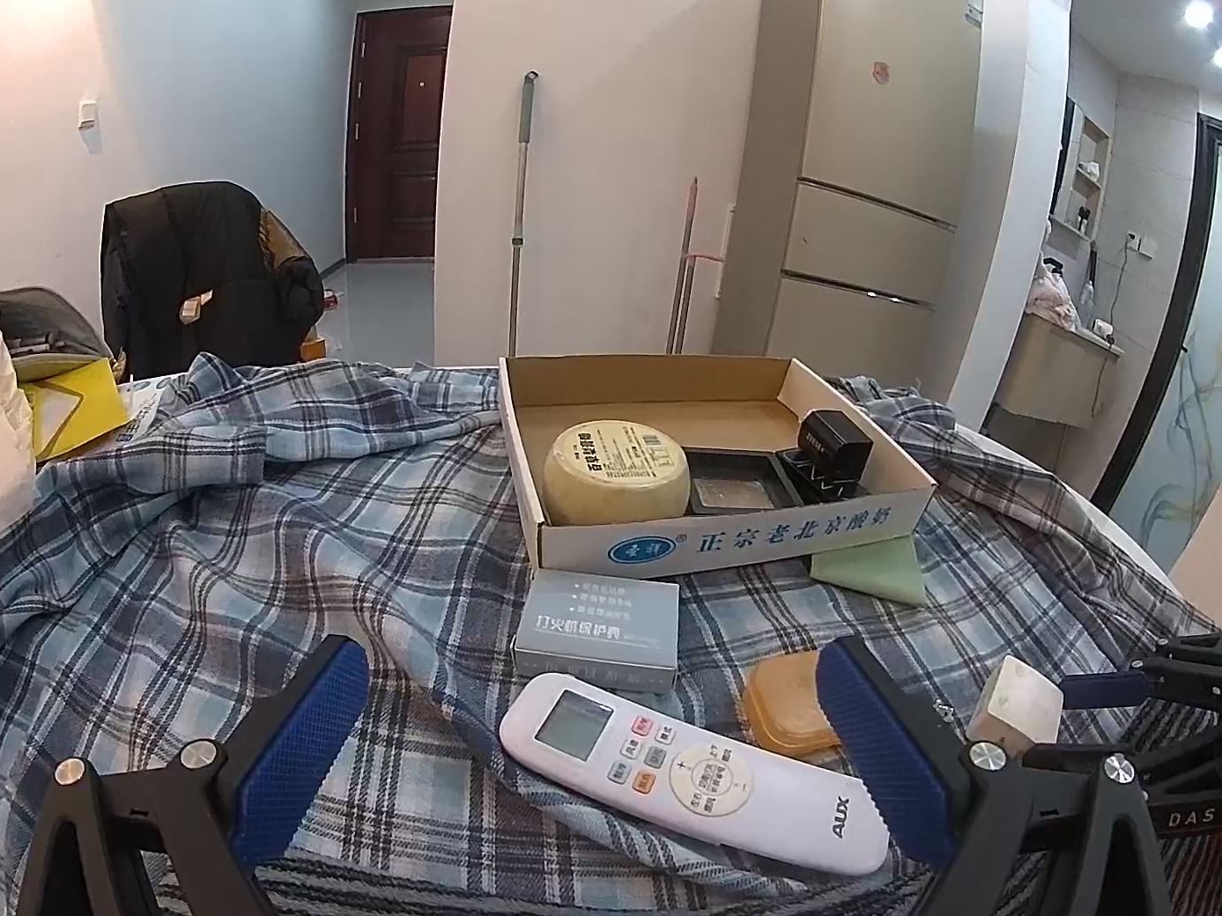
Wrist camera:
Relative to where the grey box at (599,624) is, is the flat black tray at (731,483) farther from the lens or closer to it?
farther
Which direction, right or left, gets the grey box at (599,624) over to the black cube at (833,448)?
right
Would the round yellow tin at (617,475) be too wide for fingers opened to 5.4cm? (Y/N)
Y
